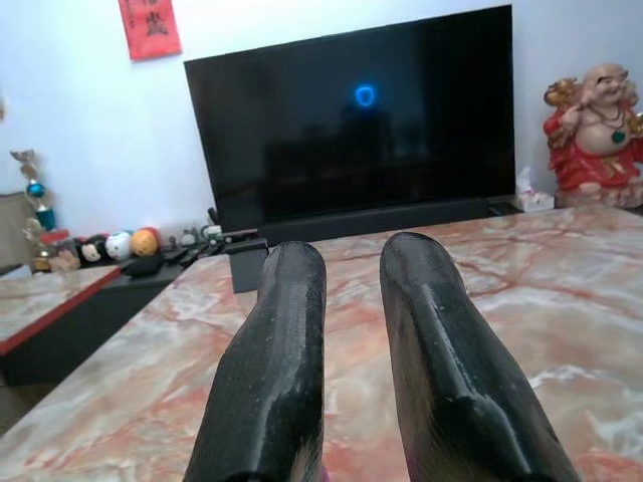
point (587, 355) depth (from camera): 37 cm
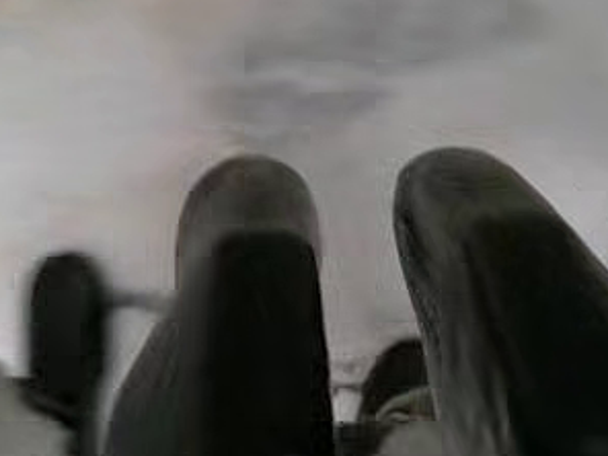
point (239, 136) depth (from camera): 66 cm
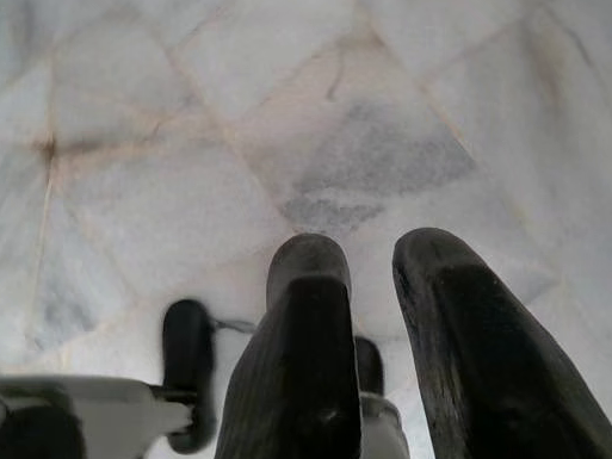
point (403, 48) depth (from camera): 68 cm
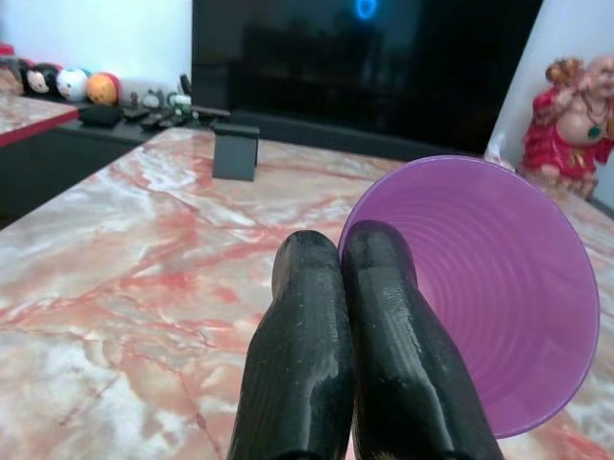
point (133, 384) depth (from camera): 27 cm
